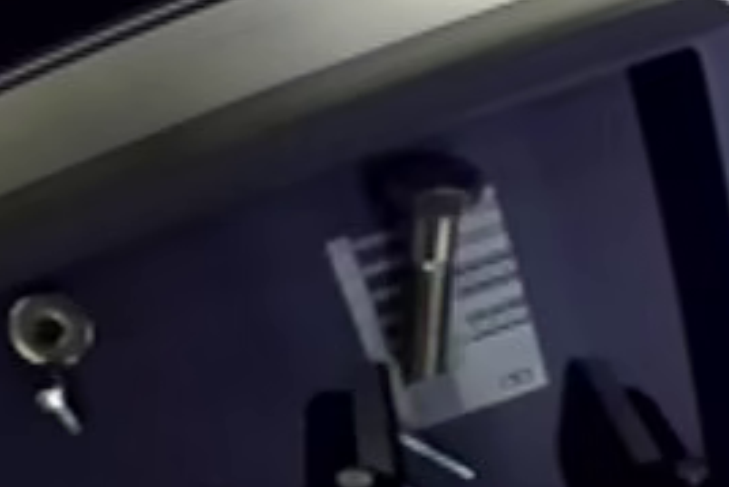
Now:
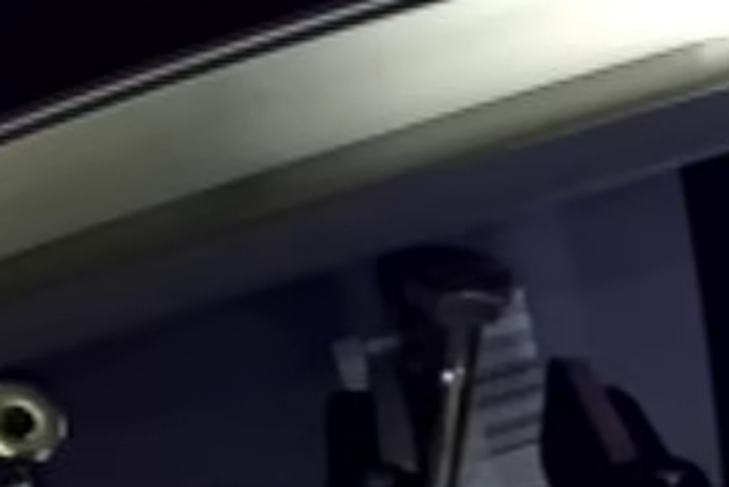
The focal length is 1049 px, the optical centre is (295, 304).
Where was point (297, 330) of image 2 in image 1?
[294, 233]
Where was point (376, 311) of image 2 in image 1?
[362, 213]
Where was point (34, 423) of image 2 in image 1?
[63, 330]
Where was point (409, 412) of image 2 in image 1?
[397, 302]
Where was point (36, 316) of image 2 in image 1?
[62, 232]
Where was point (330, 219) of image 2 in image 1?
[316, 131]
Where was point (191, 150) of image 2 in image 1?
[191, 79]
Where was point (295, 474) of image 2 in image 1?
[299, 365]
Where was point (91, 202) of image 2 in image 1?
[104, 130]
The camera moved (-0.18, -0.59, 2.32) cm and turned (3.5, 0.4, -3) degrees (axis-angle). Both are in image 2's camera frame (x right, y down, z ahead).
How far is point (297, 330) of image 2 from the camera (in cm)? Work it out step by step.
Match in image 1: (294, 233)
Lens distortion: small
With the camera's turn undone = (294, 233) rotated by (-3.5, -0.4, 3) degrees = (289, 297)
Disparity in y = 297 - 330 = -33 px
Pixels from centre = 297 - 304 = -7 px
Depth = (focal length * move down - pixels from centre * move ahead) / disparity = (1049 * (-0.59) - (-7) * 2.32) / (-33) = (-618.91 - (-16.24)) / (-33) = -602.67 / (-33) = 18.3 cm
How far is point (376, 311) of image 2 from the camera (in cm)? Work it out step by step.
Match in image 1: (362, 213)
Lens distortion: small
With the camera's turn undone = (362, 213) rotated by (-3.5, -0.4, 3) degrees = (357, 281)
Disparity in y = 281 - 311 = -30 px
Pixels from centre = 281 - 304 = -23 px
Depth = (focal length * move down - pixels from centre * move ahead) / disparity = (1049 * (-0.59) - (-23) * 2.32) / (-30) = (-618.91 - (-53.36)) / (-30) = -565.55 / (-30) = 18.9 cm
